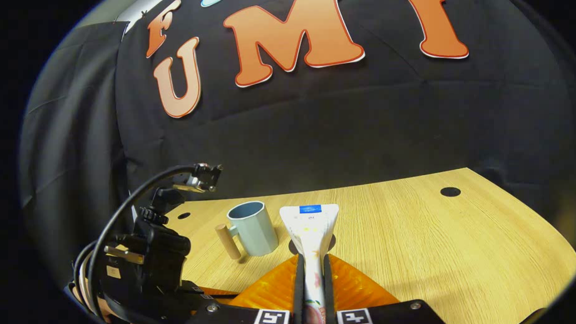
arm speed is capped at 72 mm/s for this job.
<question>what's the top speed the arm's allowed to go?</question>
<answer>it's capped at 72 mm/s.</answer>
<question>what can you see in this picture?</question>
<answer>there's a pale blue mug with a wooden handle, a white object with a blue patch in the gripper, a light wood desk, some black gear with cables, and big letters on a dark cloth.</answer>
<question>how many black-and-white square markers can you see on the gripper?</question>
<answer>there are two of them.</answer>
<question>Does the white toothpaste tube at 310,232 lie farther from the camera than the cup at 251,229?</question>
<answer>nope</answer>
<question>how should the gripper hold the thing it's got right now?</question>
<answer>gently but firmly, without crushing it</answer>
